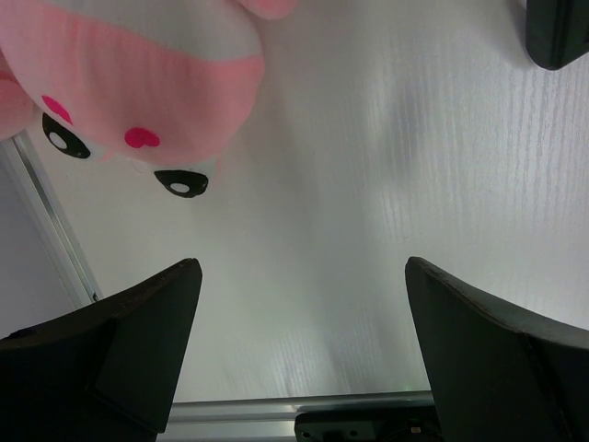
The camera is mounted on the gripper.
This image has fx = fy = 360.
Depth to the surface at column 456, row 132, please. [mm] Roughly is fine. Approx. 202 mm.
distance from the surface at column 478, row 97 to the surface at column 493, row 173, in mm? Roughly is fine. Approx. 46 mm.
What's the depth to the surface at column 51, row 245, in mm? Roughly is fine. Approx. 274 mm.
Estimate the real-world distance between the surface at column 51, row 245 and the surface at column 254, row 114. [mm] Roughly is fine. Approx. 194 mm.
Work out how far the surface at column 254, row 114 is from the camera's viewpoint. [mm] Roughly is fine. Approx. 210 mm.
